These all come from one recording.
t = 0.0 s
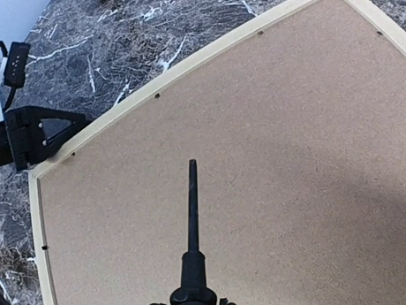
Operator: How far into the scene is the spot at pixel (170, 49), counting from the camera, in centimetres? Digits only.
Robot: 35.7
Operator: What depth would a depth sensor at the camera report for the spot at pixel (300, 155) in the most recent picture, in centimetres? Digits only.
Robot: 22.5
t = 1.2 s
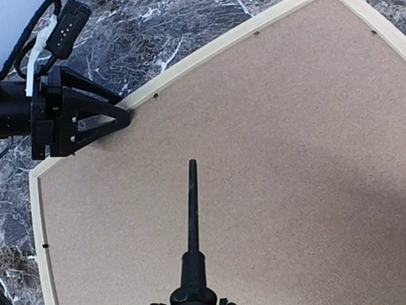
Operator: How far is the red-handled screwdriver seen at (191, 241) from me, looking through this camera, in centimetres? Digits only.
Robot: 11.7
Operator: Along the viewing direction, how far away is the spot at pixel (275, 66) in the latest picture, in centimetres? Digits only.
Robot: 26.5
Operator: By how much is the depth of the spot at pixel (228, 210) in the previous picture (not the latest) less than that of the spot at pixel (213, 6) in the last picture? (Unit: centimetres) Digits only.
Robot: 12.9
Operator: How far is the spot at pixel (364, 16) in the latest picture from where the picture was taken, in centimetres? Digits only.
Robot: 25.0
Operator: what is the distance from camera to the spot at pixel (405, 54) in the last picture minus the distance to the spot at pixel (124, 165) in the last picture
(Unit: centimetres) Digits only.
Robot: -8.0
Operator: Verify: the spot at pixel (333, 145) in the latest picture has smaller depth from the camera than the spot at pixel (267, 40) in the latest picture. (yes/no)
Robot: Yes
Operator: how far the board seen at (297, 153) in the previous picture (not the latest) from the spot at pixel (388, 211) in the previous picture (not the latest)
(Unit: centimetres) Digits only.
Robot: 8.3
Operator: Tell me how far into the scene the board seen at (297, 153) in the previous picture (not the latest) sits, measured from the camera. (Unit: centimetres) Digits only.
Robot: 22.7
